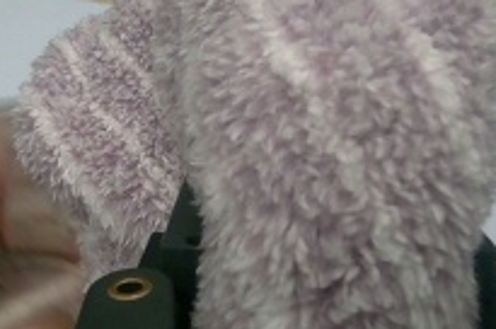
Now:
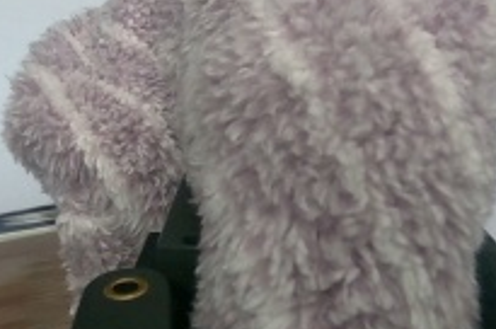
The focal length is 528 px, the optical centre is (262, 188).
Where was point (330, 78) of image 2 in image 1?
moved
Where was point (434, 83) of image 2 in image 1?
moved
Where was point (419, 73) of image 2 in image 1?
moved
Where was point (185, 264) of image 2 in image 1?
on the gripper
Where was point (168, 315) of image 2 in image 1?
on the gripper
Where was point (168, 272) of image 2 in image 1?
on the gripper
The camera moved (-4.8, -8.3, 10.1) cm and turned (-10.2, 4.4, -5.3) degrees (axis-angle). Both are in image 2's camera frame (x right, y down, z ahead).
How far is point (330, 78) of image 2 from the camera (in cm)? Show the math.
Match in image 1: it moved, so can't triangulate
Depth by eye ≈ 7.5 cm
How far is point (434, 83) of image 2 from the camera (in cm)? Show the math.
Match in image 1: it moved, so can't triangulate
Depth by eye ≈ 7.4 cm
